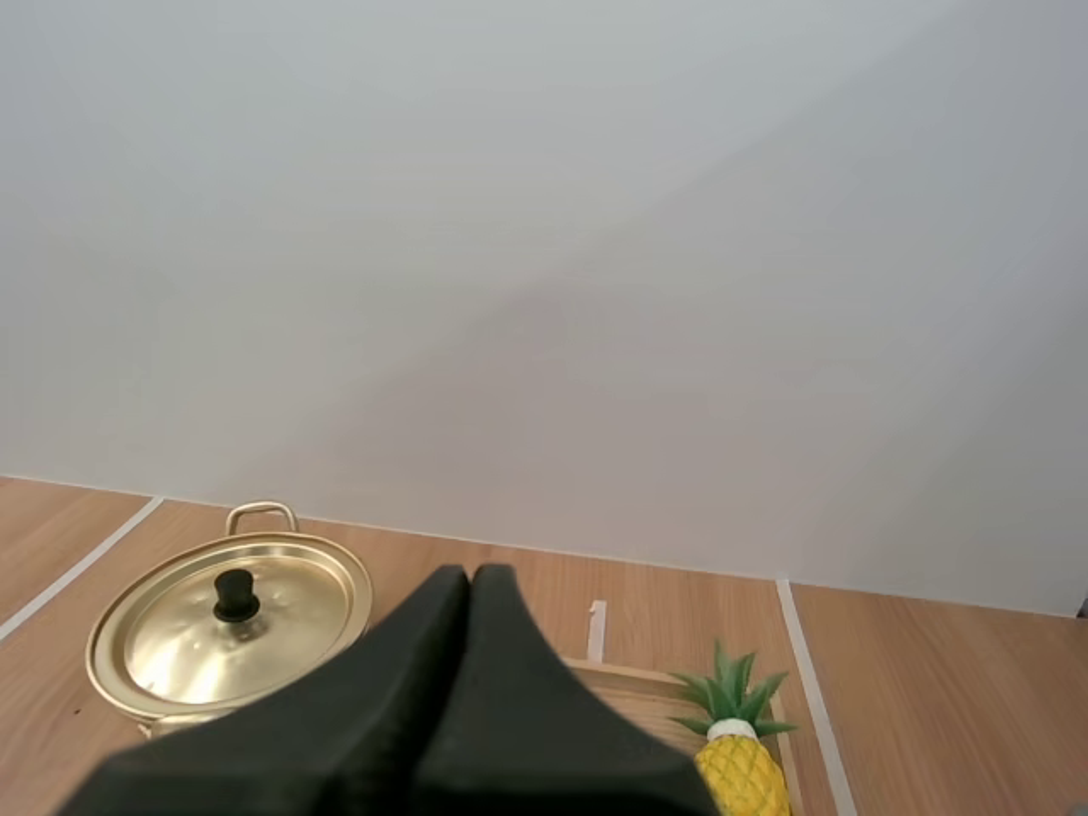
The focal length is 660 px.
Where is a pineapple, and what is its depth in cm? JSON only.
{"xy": [740, 755], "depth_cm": 36.7}
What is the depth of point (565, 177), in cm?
47.7
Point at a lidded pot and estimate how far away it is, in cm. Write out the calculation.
Pixel: (230, 621)
Opposite edges: (114, 706), (336, 544)
Size in the image = sqrt((336 - 114)**2 + (706 - 544)**2) = 275 px
Actual size ~ 17.0 cm
Distance = focal length * actual size / size in the image = 660 * 17.0 / 275 = 40.8 cm
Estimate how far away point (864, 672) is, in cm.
51.3
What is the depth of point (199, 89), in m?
0.48
